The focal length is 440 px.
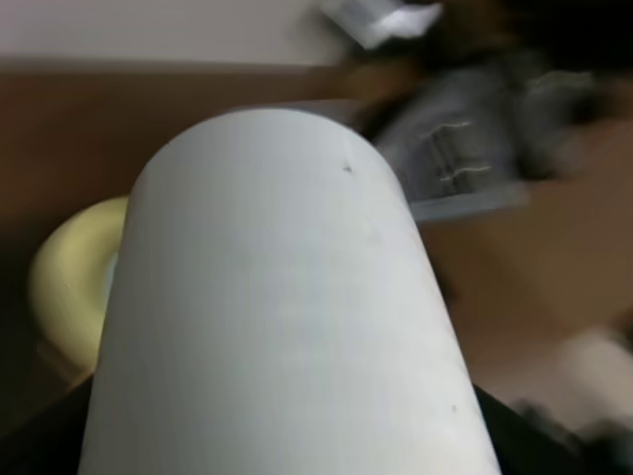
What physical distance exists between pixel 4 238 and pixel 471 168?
14.89 inches

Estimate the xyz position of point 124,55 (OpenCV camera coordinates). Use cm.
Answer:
(-28.3, -26.9, 62.9)

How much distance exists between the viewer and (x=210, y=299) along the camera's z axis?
6.7 centimetres

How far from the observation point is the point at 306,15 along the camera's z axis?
2.864ft

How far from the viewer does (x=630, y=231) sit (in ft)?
2.777

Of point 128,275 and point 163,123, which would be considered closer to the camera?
point 128,275

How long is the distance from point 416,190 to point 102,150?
432mm

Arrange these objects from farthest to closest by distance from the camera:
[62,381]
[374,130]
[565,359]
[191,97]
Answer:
[565,359] > [191,97] > [62,381] > [374,130]

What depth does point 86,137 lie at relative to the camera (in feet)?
1.637

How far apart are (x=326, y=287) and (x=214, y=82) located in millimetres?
753

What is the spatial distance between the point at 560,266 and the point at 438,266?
0.308 meters

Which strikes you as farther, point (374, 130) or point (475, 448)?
point (374, 130)

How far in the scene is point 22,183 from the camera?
411mm

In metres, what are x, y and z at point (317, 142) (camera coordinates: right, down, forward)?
(0.000, -0.019, 0.091)

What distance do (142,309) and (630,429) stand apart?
486 mm

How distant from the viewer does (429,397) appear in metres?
0.067

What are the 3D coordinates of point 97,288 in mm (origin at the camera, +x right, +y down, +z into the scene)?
(-195, 46, 380)

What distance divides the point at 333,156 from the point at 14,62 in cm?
59.0

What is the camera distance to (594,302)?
0.902 meters

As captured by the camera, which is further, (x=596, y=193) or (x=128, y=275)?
(x=596, y=193)

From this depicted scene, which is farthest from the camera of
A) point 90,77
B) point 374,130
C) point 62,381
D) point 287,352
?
point 90,77

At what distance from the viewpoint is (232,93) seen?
0.760 metres

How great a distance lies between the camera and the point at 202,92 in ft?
2.321
